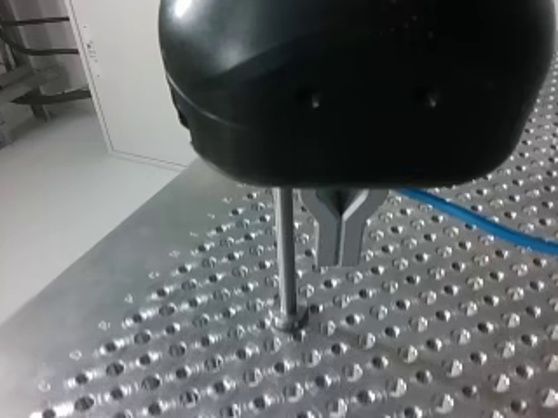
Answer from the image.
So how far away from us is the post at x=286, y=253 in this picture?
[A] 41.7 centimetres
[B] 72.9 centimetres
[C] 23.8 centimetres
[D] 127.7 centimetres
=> C
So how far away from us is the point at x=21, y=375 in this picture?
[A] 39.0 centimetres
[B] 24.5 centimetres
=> B
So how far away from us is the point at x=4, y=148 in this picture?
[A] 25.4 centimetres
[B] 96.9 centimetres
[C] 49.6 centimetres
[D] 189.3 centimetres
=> D
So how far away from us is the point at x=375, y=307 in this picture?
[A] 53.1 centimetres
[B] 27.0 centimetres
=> B
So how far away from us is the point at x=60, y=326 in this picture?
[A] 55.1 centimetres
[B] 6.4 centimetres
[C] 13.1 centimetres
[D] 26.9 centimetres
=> D
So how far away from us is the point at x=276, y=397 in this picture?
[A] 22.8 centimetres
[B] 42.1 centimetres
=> A
